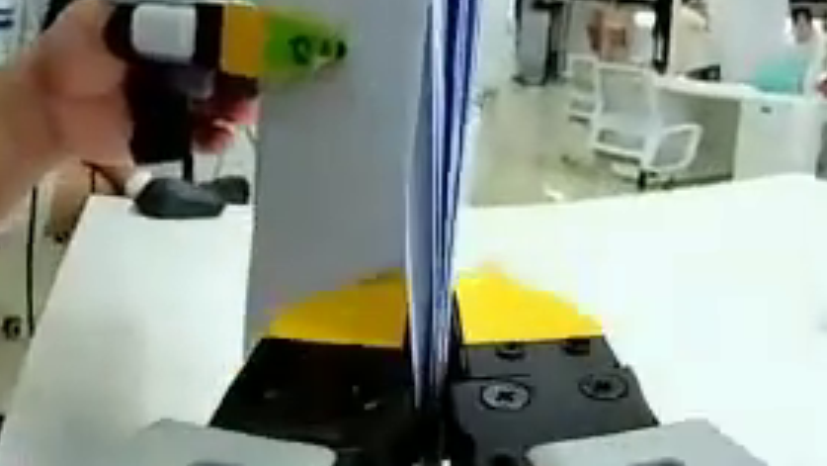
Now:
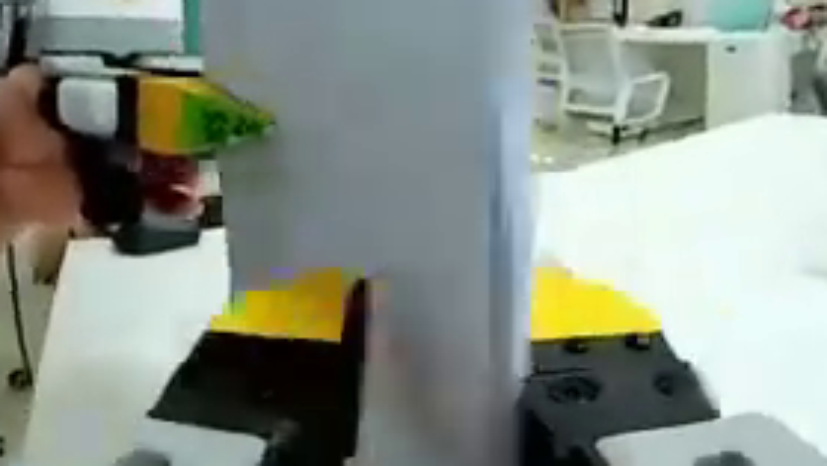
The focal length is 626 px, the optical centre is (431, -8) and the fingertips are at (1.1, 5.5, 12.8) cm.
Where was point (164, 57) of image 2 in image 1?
out of view
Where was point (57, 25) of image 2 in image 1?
out of view
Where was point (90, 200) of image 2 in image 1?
[139, 134]
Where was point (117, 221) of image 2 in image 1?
[161, 161]
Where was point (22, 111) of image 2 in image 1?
[81, 41]
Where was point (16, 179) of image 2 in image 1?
[64, 109]
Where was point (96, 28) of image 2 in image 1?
out of view
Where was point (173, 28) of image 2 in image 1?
out of view
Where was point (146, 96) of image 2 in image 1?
[232, 19]
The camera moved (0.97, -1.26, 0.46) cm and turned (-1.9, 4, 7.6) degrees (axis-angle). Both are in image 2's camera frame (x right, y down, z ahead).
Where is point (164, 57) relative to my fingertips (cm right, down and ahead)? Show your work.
Same point in image 1: out of view, so can't triangulate
Estimated depth ≈ 29.7 cm
Right of the camera ≈ -13.6 cm
Down from the camera ≈ 3.3 cm
From the fingertips = (right, down, depth) − fingertips = (-13.6, 3.3, 29.7) − (1.1, 5.5, 12.8) = (-14.7, -2.2, 16.9) cm
Between the fingers? no
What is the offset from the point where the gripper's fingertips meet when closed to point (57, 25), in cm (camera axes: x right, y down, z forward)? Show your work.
Same point in image 1: out of view, so can't triangulate
Estimated depth ≈ 25.7 cm
Right of the camera ≈ -17.6 cm
Down from the camera ≈ 1.6 cm
From the fingertips = (right, down, depth) − fingertips = (-17.6, 1.6, 25.7) − (1.1, 5.5, 12.8) = (-18.7, -3.9, 12.9) cm
Between the fingers? no
